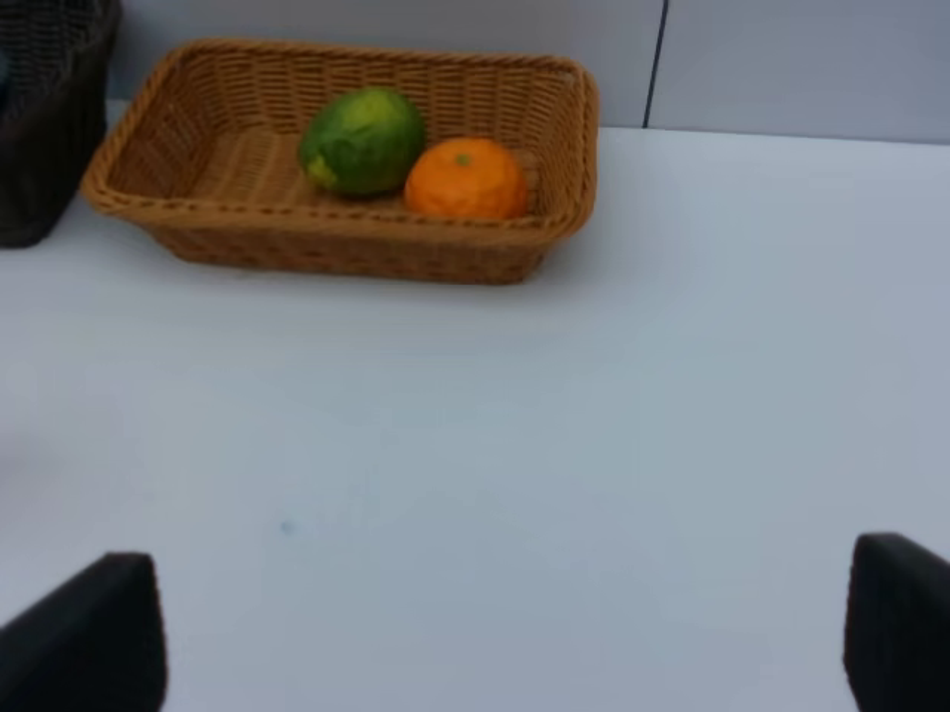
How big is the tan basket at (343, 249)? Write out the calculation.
True size ≈ 30.0 cm
Edge pixels: (100, 148), (597, 175)
Size in pixels = √((597 - 100)² + (175 - 148)²) = 498 px
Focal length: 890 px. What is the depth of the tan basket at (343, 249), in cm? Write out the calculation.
Distance = focal length × true size / size in pixels = 890 × 30.0 / 498 = 53.6 cm
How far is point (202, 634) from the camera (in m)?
0.399
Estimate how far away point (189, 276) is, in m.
0.570
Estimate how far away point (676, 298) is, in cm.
55.5
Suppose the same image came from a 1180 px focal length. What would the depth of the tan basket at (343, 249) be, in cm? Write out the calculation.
Distance = focal length × true size / size in pixels = 1180 × 30.0 / 498 = 71.1 cm
